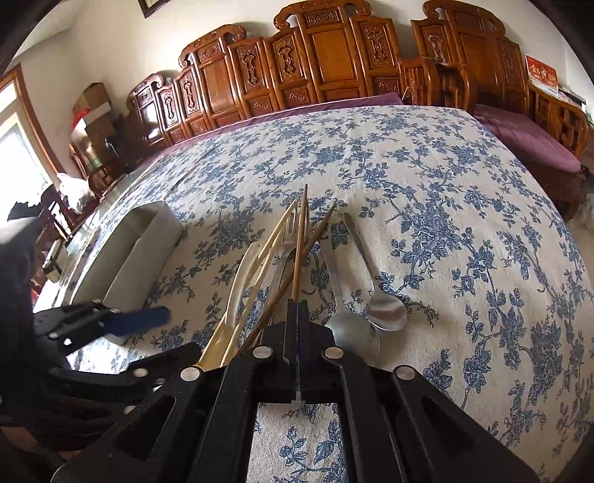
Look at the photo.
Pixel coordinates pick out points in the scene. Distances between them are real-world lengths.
The distance of the spot at pixel (435,284) from the spot at pixel (148,283) is about 31.3 cm.
Measured from the camera, the spot at pixel (224,179) is 38.9 cm away.
The spot at pixel (435,284) sits 16.2 cm from the camera.
Comparing the spot at pixel (121,273) and the spot at pixel (450,118), the more distant object is the spot at pixel (450,118).
Between the spot at pixel (224,179) and the spot at pixel (266,227), the distance is 18.7 cm.
Going straight from the spot at pixel (475,233) to the spot at pixel (121,273) covers 38.3 cm.
